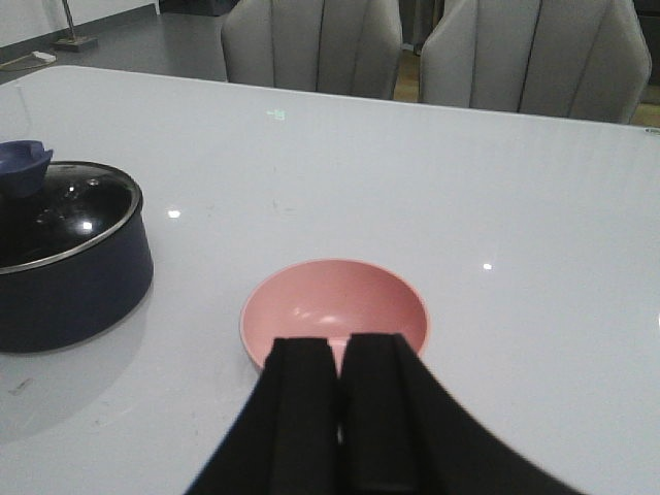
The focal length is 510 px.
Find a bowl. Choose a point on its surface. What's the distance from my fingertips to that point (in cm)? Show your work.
Where the fingertips would meet: at (340, 374), depth ≈ 11.7 cm
Bowl: at (335, 304), depth ≈ 40.9 cm
Forward = object depth - fingertip depth = 40.9 - 11.7 = 29.2 cm
Right of the fingertips ≈ 0.4 cm
Down from the fingertips ≈ 2.4 cm
Distance = √(forward² + right² + down²) = √(29.2² + 0.4² + 2.4²) = 29.3 cm
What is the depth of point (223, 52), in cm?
135.1
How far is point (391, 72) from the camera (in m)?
1.227
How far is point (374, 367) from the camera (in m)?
0.096
